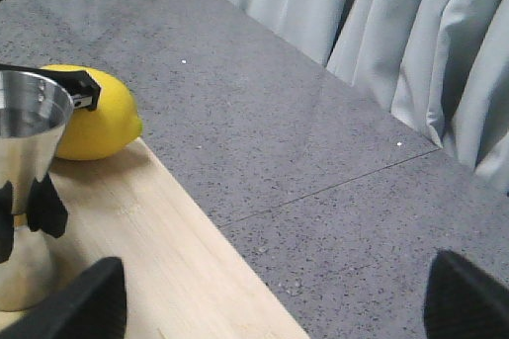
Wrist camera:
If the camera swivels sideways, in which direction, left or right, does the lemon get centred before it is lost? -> Left
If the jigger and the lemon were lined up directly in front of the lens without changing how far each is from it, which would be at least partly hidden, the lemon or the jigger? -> The lemon
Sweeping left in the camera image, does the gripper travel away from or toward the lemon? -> Toward
